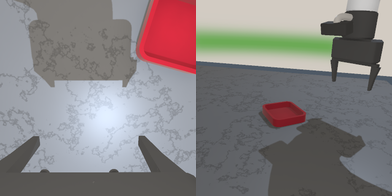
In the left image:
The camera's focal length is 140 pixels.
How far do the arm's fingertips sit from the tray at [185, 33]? My estimate: 7.8 inches.
